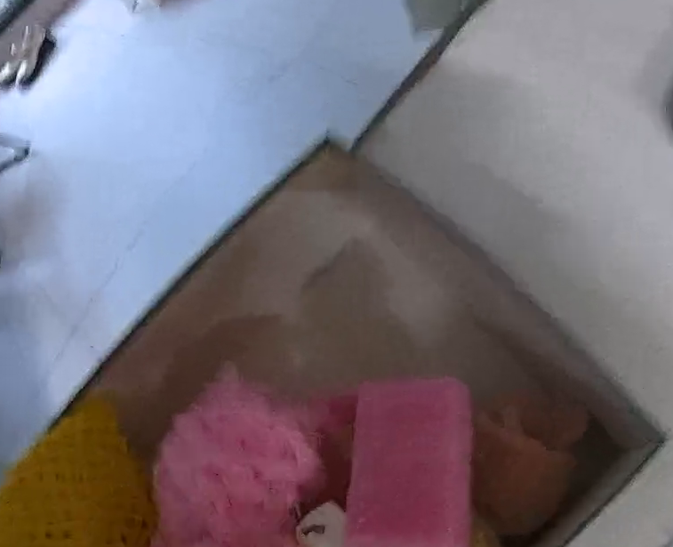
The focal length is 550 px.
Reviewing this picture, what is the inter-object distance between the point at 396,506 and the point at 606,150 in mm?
275

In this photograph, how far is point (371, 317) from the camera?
0.324 metres

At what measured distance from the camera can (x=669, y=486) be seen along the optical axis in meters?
0.238

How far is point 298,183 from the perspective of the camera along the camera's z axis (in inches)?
10.59

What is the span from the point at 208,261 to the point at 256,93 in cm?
107.9

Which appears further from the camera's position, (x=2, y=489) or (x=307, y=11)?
(x=307, y=11)

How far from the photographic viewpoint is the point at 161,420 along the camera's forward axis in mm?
325

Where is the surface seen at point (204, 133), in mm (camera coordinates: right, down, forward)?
(-305, -338, 1241)

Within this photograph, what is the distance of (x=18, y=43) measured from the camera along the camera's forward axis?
1.709m

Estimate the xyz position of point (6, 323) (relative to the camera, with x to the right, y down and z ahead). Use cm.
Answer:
(-85.2, 7.8, 123.5)

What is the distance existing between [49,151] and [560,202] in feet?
5.033

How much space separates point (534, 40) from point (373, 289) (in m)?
0.244

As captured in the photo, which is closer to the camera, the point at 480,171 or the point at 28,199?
the point at 480,171

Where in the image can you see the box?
(565, 375)

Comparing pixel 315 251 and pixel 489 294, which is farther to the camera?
pixel 315 251

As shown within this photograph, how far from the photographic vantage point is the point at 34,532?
20.7 centimetres

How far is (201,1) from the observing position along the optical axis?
152.1cm

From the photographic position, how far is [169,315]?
0.875 feet
